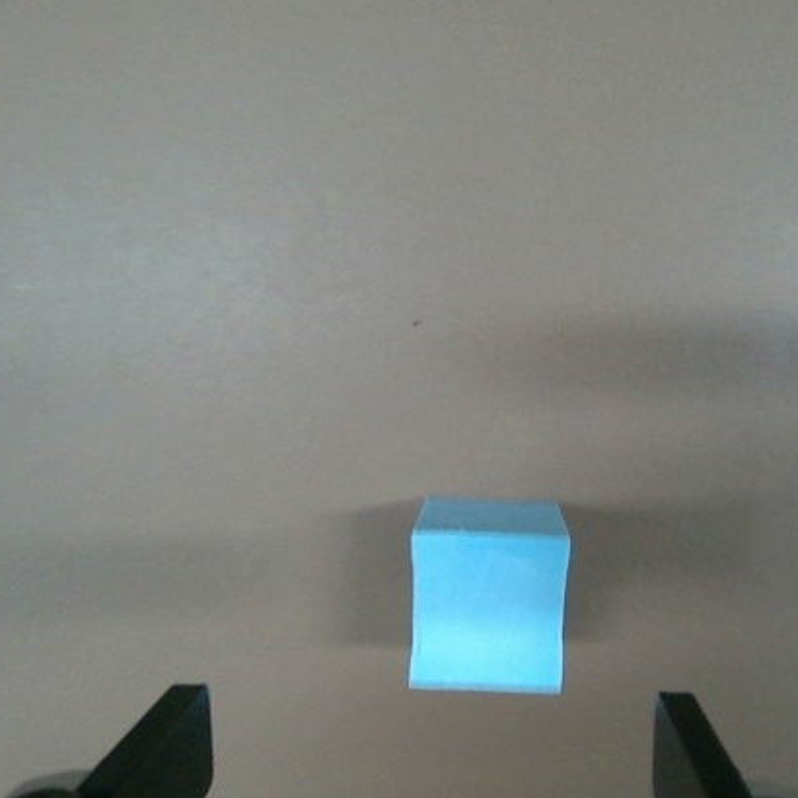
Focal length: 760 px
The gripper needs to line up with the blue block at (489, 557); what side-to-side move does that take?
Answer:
In the left-right direction, the blue block at (489, 557) is displaced from the claw by 1.3 centimeters right.
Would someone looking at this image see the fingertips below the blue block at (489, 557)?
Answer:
Yes.
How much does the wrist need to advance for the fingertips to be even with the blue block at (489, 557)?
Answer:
Along the tool axis, the blue block at (489, 557) sits beyond the tool tip by 11.5 centimeters.
